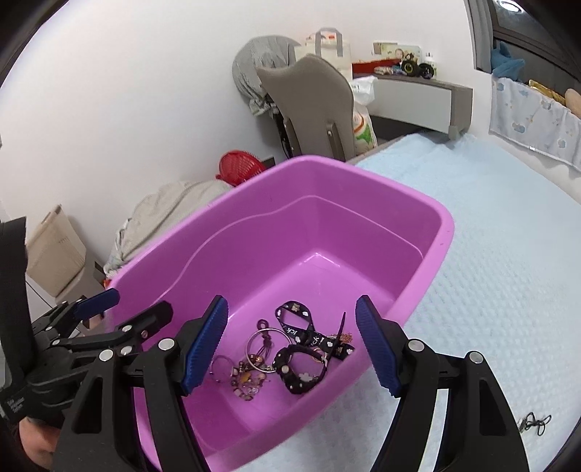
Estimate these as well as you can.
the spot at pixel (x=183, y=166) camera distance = 104 cm
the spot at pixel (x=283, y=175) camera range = 32 cm
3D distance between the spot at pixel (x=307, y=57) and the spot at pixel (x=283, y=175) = 49 cm
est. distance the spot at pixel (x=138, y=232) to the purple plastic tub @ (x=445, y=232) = 102 cm
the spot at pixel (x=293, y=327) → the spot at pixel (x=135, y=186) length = 110 cm
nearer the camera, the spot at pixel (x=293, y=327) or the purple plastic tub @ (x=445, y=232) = the purple plastic tub @ (x=445, y=232)
